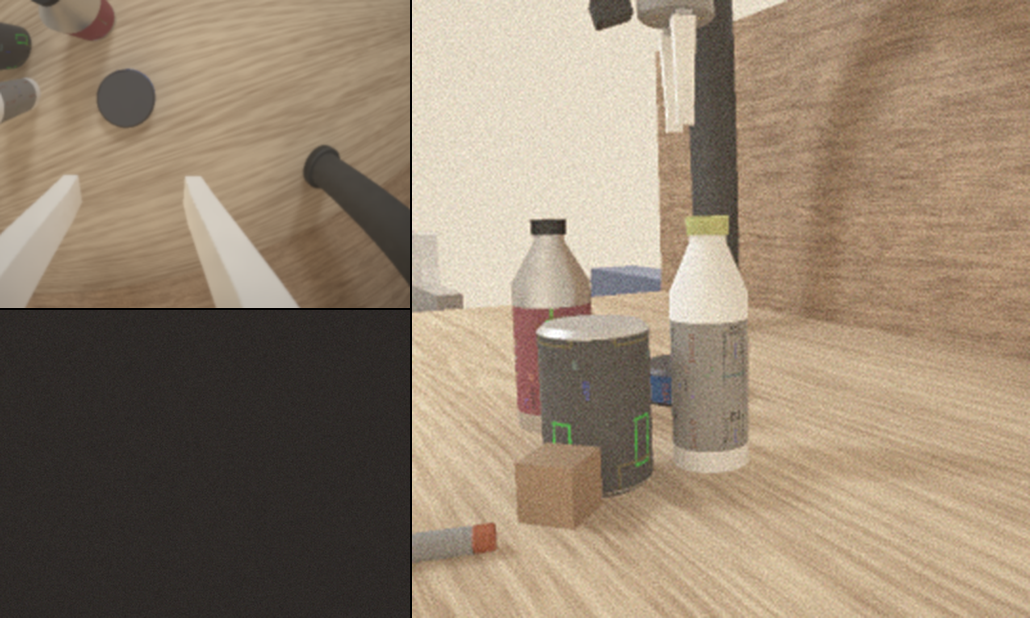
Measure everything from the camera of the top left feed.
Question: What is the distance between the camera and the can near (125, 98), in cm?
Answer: Approximately 30.1 centimetres.

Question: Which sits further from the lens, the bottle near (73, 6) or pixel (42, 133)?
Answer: Pixel (42, 133).

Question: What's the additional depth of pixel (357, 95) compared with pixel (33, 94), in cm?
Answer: Approximately 14.3 centimetres.

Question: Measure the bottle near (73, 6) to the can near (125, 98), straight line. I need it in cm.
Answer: Approximately 15.7 centimetres.

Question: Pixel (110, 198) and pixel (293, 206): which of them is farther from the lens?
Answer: Pixel (293, 206).

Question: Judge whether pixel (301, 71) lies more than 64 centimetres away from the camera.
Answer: Nope.

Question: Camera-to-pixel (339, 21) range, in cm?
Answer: Approximately 35.5 centimetres.

